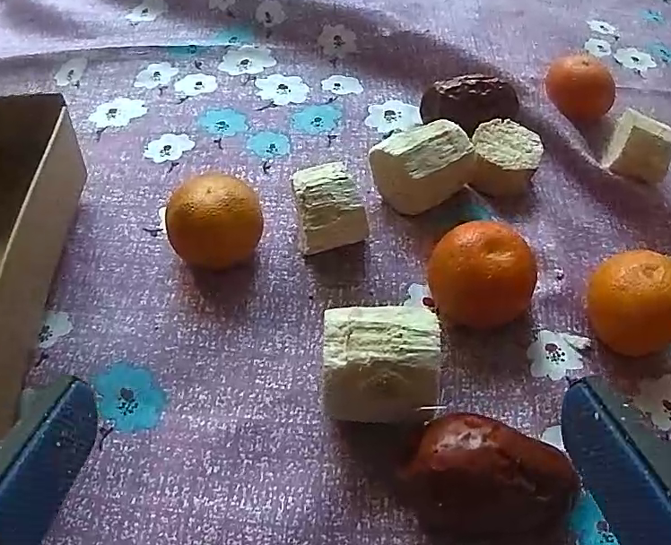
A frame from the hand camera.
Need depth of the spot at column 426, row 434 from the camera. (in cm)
13.3 centimetres
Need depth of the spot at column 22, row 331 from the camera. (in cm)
14.8 centimetres
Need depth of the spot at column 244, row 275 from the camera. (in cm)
18.6 centimetres
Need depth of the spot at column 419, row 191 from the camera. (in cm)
18.9 centimetres
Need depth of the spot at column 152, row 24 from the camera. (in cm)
28.4 centimetres
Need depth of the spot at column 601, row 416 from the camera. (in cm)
9.3 centimetres
